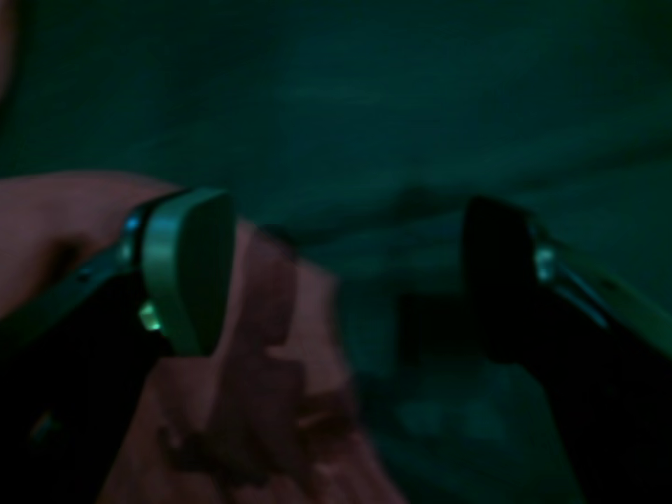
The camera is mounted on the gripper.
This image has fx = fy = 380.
Depth to point [554, 483], please. In metres, please. Digits only.
=> 0.145
Camera-to-point [621, 76] range (metres)? Digits only.
=> 0.151
Distance of point [668, 66] from the lens (metres)? Digits only.
=> 0.150
